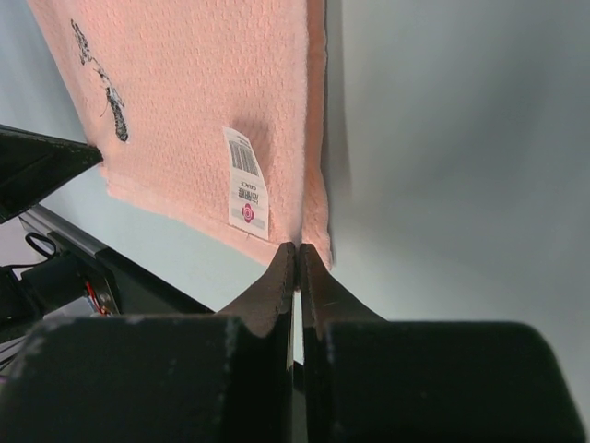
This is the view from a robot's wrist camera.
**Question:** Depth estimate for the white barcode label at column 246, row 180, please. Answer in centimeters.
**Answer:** roughly 20.8cm

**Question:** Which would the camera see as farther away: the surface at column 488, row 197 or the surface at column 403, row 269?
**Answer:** the surface at column 403, row 269

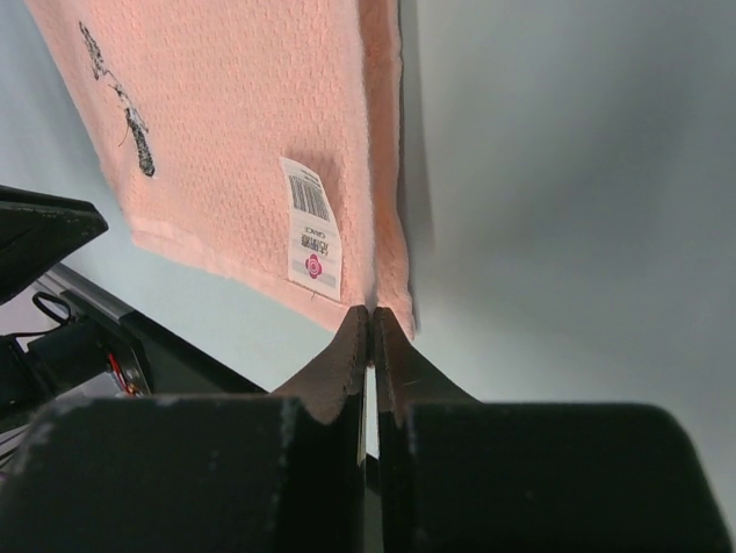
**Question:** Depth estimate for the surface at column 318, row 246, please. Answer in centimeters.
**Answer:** roughly 20.5cm

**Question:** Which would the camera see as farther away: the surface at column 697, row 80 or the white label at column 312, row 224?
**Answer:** the white label at column 312, row 224

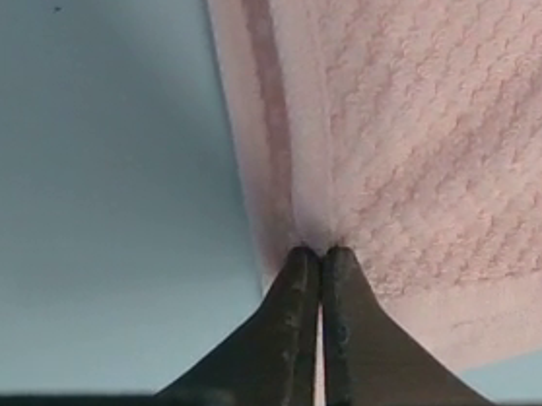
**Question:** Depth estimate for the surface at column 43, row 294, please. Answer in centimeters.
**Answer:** roughly 14.9cm

